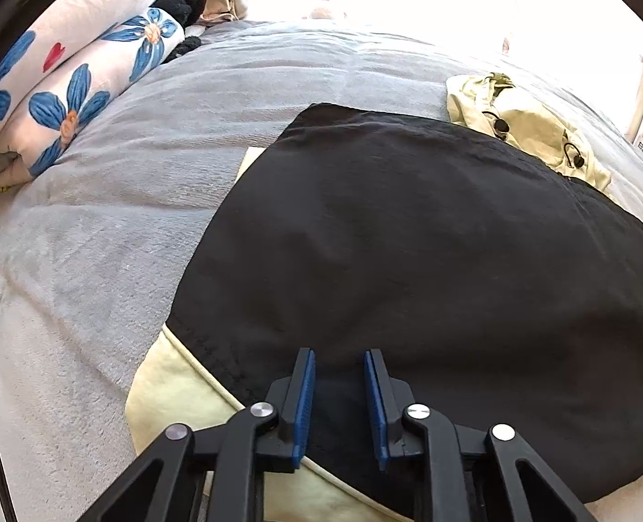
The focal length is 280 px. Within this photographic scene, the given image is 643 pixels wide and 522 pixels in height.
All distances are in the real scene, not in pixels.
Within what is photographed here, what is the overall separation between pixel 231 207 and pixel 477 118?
267mm

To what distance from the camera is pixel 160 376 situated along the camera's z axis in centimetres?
10.3

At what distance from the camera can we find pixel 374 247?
0.474 ft

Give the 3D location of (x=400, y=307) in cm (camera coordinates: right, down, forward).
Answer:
(3.7, 2.2, 12.8)

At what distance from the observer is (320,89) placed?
12.43 inches

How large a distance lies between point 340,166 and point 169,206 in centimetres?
13.1

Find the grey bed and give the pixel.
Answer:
(85, 252)

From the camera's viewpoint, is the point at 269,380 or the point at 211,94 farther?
the point at 211,94

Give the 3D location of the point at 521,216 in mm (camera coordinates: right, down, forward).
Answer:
(134, -34, 153)

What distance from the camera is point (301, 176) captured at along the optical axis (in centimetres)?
18.1

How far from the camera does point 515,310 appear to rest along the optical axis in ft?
0.391

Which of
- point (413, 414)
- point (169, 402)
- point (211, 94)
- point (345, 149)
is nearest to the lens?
point (413, 414)

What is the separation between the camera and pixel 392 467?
0.059 metres

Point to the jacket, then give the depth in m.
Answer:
[428, 261], 0.139 m

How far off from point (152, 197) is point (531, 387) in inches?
11.49

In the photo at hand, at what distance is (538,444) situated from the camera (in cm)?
8.4

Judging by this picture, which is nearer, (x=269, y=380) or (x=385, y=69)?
(x=269, y=380)

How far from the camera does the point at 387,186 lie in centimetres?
17.0

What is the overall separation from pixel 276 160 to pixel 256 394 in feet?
0.510

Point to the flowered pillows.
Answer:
(62,92)
